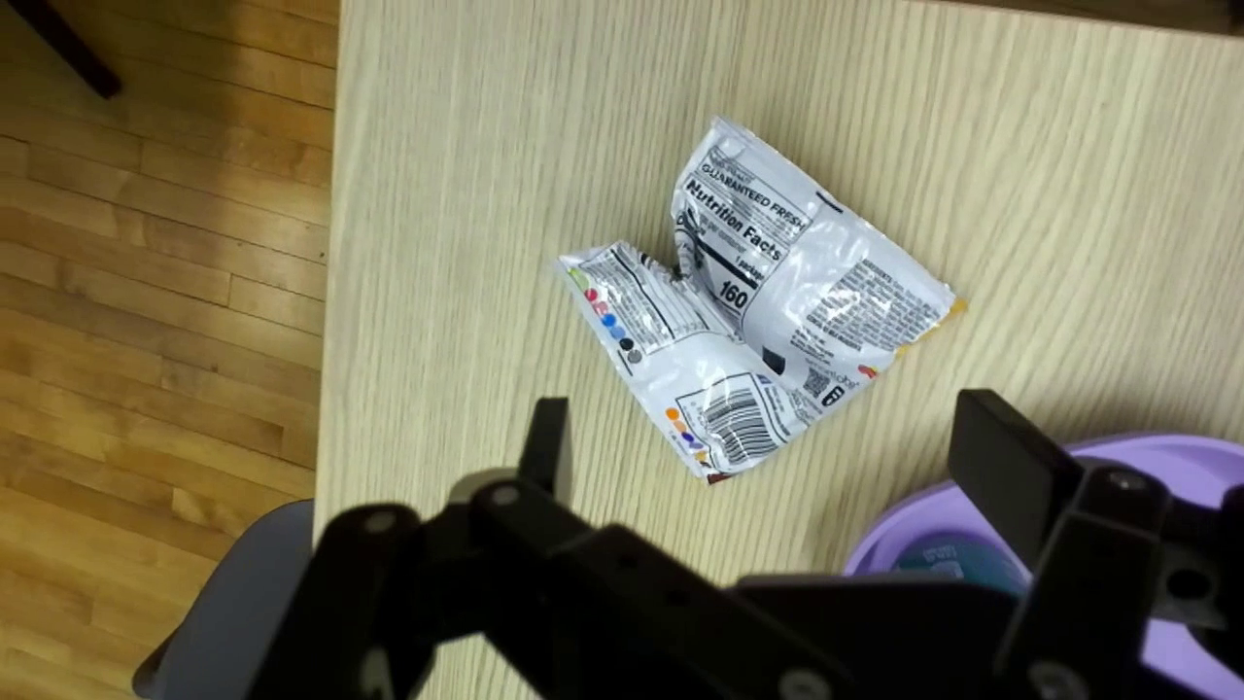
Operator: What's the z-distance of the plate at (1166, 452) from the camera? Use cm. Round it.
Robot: It's 28 centimeters away.
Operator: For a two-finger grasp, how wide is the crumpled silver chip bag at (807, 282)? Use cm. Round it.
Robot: Best guess: 11 centimeters.
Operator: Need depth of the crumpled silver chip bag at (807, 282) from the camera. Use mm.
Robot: Approximately 269 millimeters.
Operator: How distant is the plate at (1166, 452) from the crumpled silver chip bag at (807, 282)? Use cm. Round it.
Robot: 16 centimeters or so.
